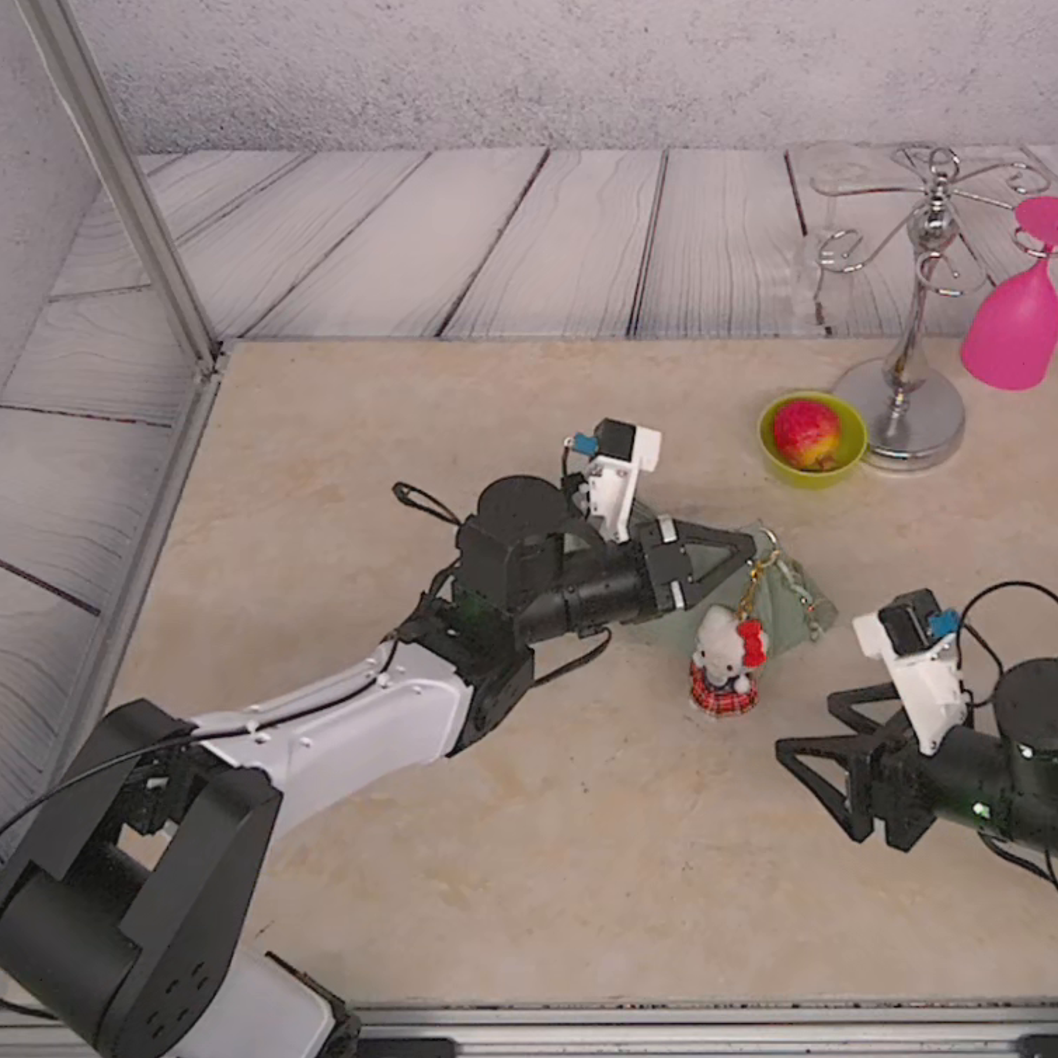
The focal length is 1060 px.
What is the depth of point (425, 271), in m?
1.200
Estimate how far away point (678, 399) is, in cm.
118.6
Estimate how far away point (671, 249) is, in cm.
117.4
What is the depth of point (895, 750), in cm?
64.1
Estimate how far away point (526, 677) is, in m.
0.689
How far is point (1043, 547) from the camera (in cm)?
105.5
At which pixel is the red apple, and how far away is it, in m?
(807, 431), 1.077 m
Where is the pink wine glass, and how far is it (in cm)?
(1009, 337), 99.1 cm
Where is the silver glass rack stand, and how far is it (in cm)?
(904, 411), 114.6 cm
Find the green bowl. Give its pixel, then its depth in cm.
(813, 441), 106.8 cm
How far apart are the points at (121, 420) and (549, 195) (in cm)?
49.8
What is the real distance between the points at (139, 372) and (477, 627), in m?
0.642
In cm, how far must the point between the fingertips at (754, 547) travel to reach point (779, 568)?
3.2
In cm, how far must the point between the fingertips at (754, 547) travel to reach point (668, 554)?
7.8
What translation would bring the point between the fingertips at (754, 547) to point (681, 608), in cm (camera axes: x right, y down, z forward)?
-5.6, 3.6, -5.1
